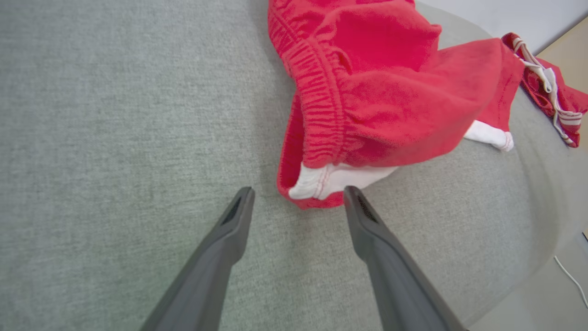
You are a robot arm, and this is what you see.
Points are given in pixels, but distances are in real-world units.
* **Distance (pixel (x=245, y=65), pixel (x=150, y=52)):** 5.6 centimetres
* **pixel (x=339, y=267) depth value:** 11.8 centimetres
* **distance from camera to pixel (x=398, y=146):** 9.0 centimetres
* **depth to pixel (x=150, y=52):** 13.1 centimetres
